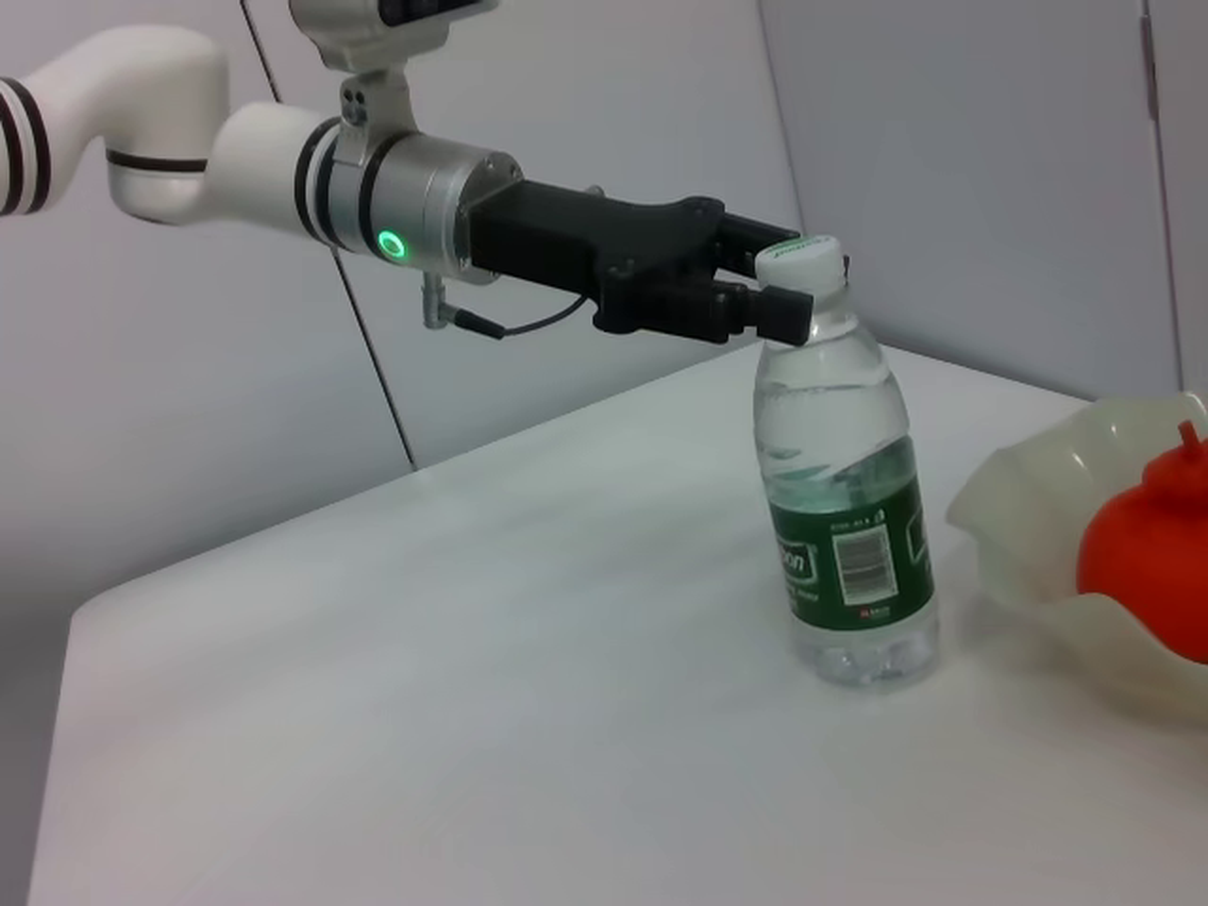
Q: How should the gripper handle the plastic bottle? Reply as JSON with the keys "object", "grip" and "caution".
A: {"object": "plastic bottle", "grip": "close gently around the neck just below the cap", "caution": "avoid squeezing the soft sides and keep it from swinging into the bowl"}
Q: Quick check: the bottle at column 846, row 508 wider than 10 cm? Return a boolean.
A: False
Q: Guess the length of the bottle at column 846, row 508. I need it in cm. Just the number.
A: 17.9
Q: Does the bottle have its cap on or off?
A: The bottle has its cap on.
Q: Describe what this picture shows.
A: A white robot arm with a black gripper is at the top of a clear plastic bottle with a green label on a white table, next to a pale wavy-edged bowl with a red object in it.
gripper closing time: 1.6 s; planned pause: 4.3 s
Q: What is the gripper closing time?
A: The gripper closing time is 1.6 s.
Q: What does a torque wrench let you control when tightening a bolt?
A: The tightening torque applied
